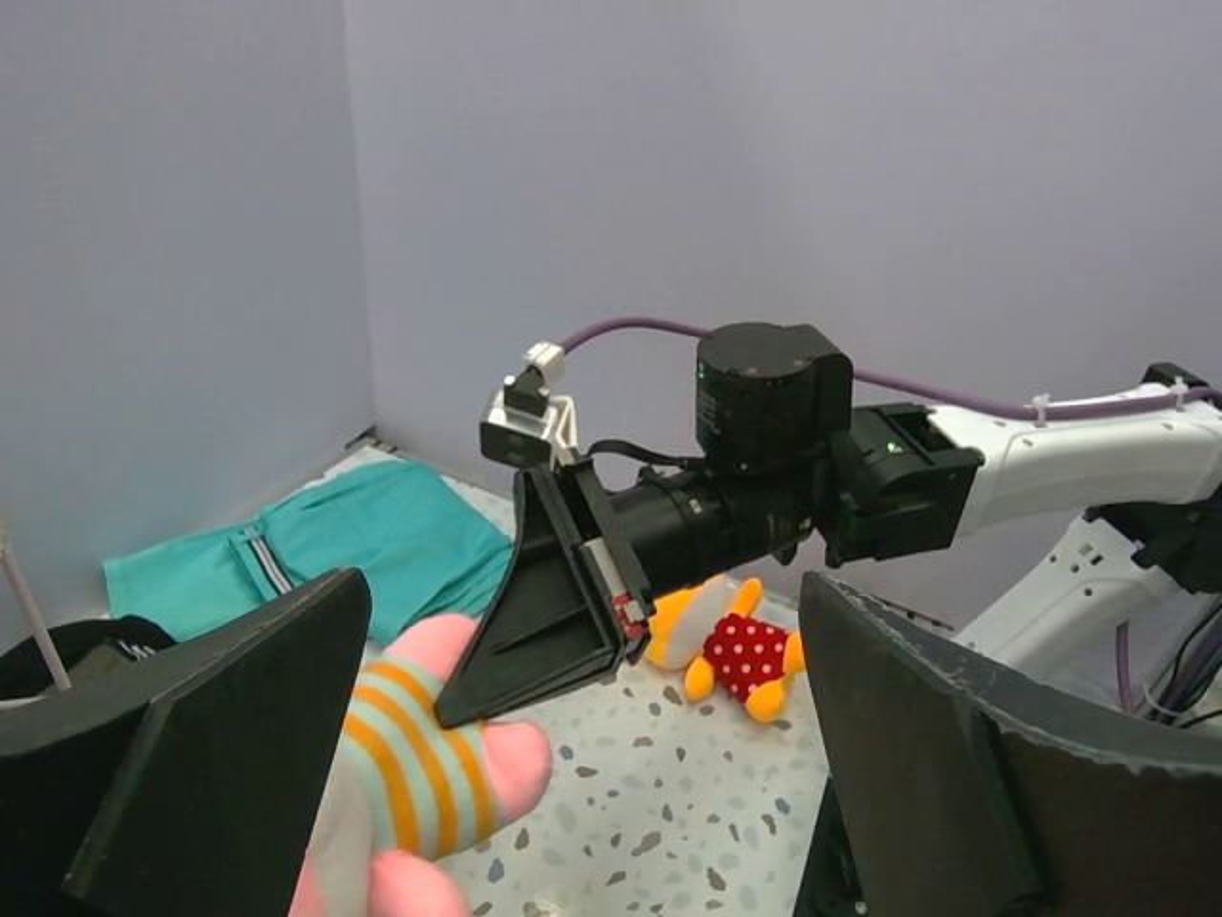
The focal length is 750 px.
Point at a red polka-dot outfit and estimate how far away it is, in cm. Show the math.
Pixel: (745, 650)
Edge pixels: (717, 627), (776, 677)
Span in the image = sqrt((776 - 717)^2 + (677 - 627)^2) = 77 px
True span ≈ 7.4 cm
Depth = focal length * true span / span in the image = 750 * 7.4 / 77 = 72.1 cm
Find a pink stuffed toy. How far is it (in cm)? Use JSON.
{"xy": [417, 791], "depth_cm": 27.8}
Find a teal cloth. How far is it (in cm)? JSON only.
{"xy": [388, 520], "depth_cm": 84.9}
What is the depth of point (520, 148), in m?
0.812
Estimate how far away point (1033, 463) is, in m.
0.394
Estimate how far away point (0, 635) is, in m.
0.690
